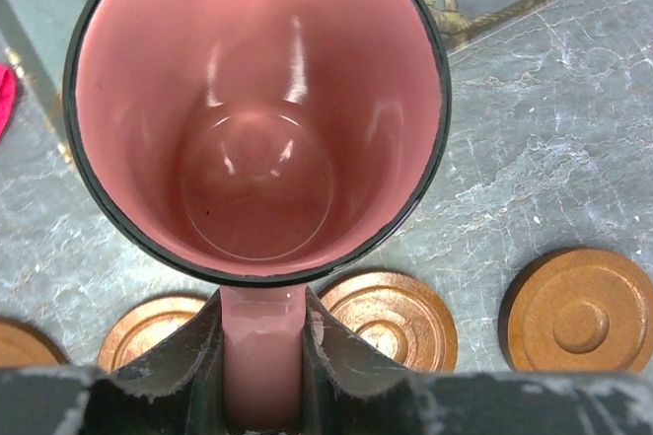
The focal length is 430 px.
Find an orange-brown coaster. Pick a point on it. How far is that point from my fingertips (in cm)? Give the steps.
Where the fingertips would meet: at (263, 290), depth ≈ 14.9 cm
Orange-brown coaster: at (386, 305), depth ≈ 28.5 cm
Forward = object depth - fingertip depth = 28.5 - 14.9 = 13.6 cm
Right of the fingertips ≈ 8.0 cm
Down from the fingertips ≈ 2.7 cm
Straight-line distance = sqrt(forward^2 + right^2 + down^2) = sqrt(13.6^2 + 8.0^2 + 2.7^2) = 16.0 cm
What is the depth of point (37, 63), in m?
0.263
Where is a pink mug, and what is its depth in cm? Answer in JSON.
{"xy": [257, 108], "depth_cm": 14.4}
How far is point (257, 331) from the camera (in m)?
0.107
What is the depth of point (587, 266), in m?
0.286
